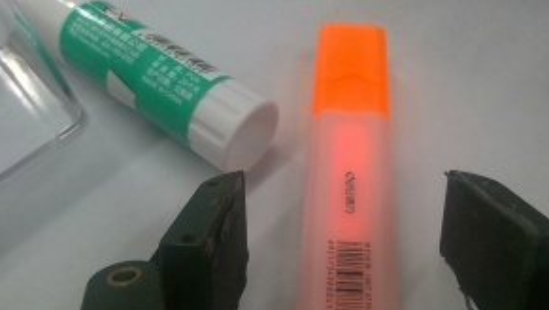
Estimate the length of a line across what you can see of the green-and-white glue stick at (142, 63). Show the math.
Actual span ≈ 2.3 cm
Edge pixels: (119, 99), (161, 36)
Span in the image = sqrt((161 - 119)^2 + (99 - 36)^2) = 76 px
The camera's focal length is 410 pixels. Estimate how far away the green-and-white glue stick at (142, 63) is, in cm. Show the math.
Distance from the camera = focal length * actual span / span in the image = 410 * 2.3 / 76 = 12.4 cm
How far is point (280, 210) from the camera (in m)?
0.12
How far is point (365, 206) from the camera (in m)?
0.11
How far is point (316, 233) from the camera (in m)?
0.11
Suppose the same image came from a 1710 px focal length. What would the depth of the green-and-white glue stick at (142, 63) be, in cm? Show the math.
Distance from the camera = focal length * actual span / span in the image = 1710 * 2.3 / 76 = 51.7 cm
